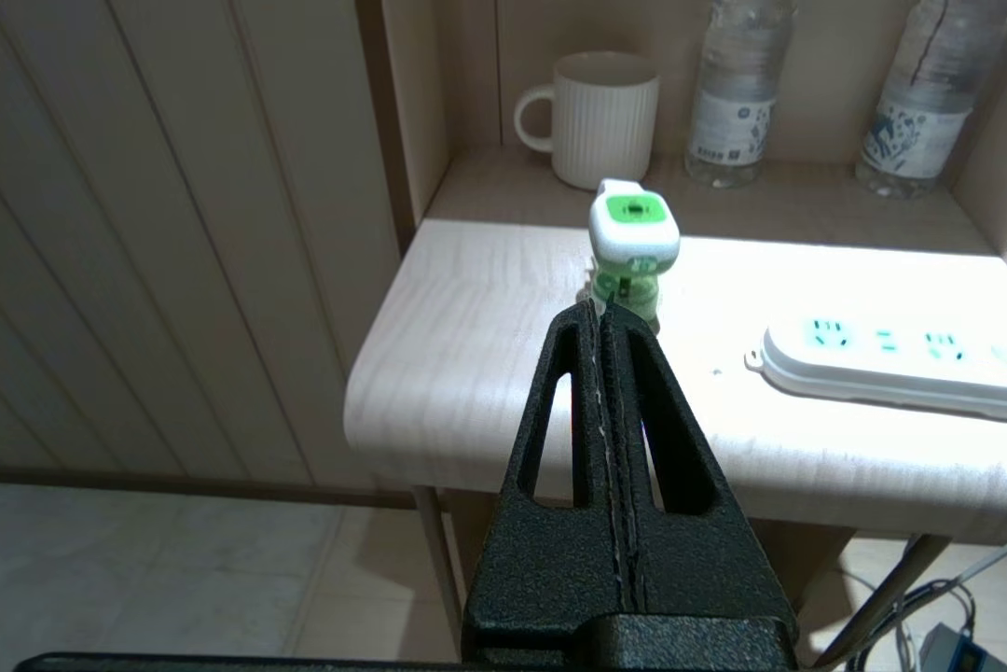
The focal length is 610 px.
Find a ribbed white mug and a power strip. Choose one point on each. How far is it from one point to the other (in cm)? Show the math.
Ribbed white mug: at (603, 90), depth ≈ 47.5 cm
Power strip: at (922, 362), depth ≈ 34.7 cm
Offset across the image ≈ 27.4 cm
Depth offset = 47.5 − 34.7 = 12.8 cm
Straight-line distance = √(offset across the image² + depth offset²) = √(27.4² + 12.8²) = 30.2 cm
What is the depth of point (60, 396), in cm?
95.1
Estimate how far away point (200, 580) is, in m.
1.01
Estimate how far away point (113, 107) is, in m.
0.59
